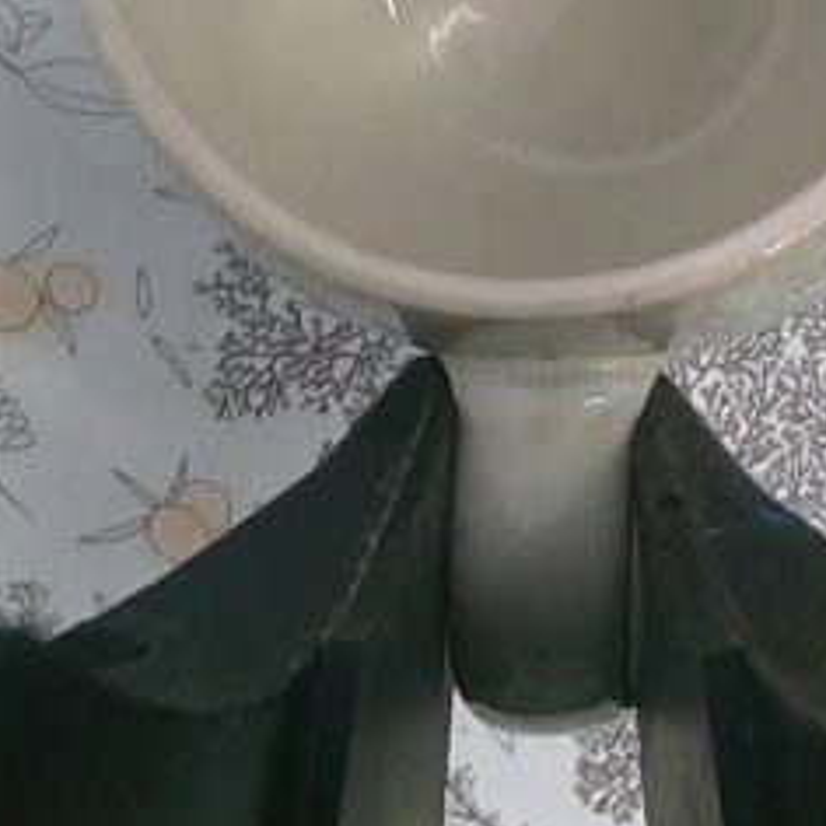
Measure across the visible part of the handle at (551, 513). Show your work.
Actual size ~ 3.4 cm
Endpoints: (551, 362), (551, 726)
Size in pixels = 726 - 362 = 364 px
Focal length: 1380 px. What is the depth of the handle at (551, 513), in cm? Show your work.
Distance from the camera = focal length * actual size / size in pixels = 1380 * 3.4 / 364 = 12.9 cm
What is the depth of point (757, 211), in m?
0.119
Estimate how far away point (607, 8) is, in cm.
15.3
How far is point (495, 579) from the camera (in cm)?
12.3
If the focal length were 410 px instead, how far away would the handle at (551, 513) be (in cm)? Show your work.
Distance from the camera = focal length * actual size / size in pixels = 410 * 3.4 / 364 = 3.8 cm
